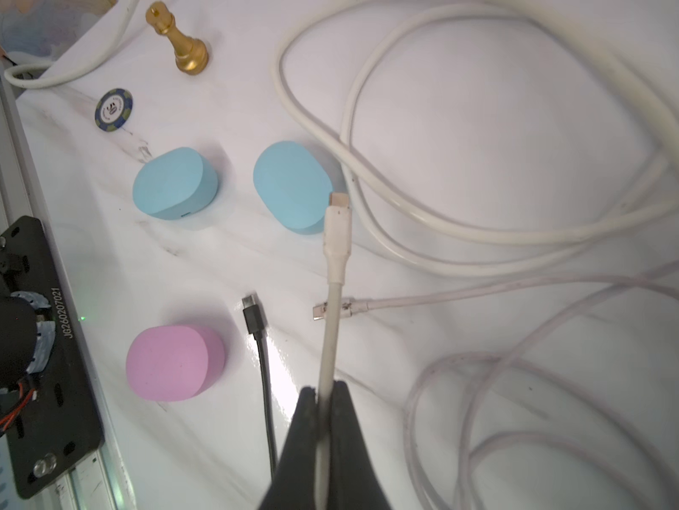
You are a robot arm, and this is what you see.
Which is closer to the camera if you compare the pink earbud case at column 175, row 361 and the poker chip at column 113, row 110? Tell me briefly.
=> Should be the pink earbud case.
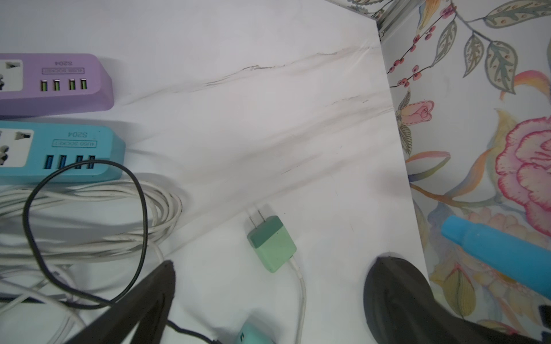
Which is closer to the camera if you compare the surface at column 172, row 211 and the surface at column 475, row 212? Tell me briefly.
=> Should be the surface at column 172, row 211.
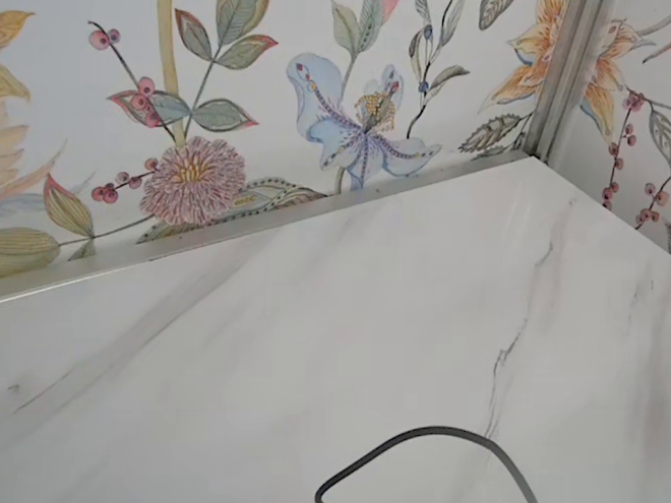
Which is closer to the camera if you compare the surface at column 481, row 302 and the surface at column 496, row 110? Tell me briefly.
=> Should be the surface at column 481, row 302.
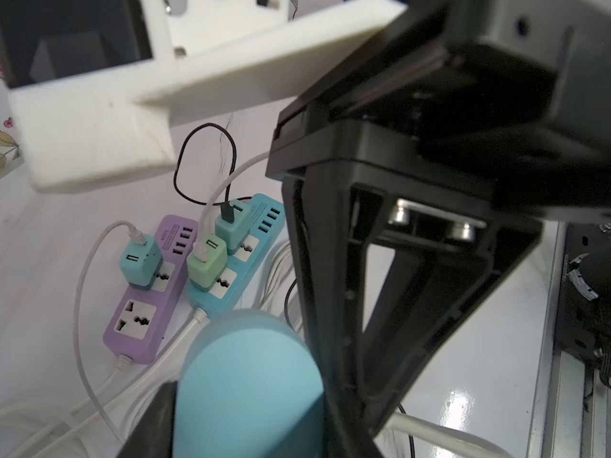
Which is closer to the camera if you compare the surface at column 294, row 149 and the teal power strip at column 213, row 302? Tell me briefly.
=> Should be the surface at column 294, row 149.
